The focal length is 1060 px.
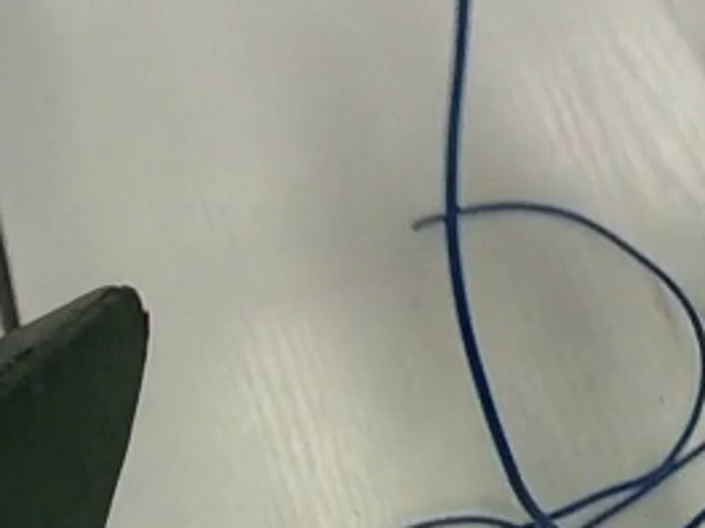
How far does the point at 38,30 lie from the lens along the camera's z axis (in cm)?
32.2

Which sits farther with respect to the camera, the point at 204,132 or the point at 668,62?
the point at 204,132

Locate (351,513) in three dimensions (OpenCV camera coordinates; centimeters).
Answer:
(0.0, 6.0, 26.3)

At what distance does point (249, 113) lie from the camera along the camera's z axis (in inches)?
11.67

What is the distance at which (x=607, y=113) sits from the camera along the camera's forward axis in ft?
0.88

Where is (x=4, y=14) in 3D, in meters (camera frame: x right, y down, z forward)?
(-0.105, -0.076, 0.326)

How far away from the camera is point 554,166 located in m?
0.27

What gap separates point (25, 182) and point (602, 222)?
163mm

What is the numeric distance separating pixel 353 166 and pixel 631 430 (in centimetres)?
9.9

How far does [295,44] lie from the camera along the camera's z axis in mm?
298

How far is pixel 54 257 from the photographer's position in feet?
0.99

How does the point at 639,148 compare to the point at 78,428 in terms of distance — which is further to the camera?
the point at 639,148

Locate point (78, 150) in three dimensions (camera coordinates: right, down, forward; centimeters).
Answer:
(-7.7, -3.3, 30.7)

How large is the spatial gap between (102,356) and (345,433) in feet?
0.45

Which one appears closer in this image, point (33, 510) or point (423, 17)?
point (33, 510)

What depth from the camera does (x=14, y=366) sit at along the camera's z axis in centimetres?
11.3

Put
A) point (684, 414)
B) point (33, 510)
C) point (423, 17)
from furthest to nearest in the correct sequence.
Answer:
1. point (423, 17)
2. point (684, 414)
3. point (33, 510)

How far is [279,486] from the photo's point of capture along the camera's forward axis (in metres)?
0.27

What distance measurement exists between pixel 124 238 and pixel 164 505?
7.2 cm

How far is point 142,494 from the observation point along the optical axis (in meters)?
0.28

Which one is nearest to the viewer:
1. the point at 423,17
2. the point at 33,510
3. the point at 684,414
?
the point at 33,510

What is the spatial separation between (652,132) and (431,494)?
0.349 feet

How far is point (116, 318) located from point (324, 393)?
0.443 feet
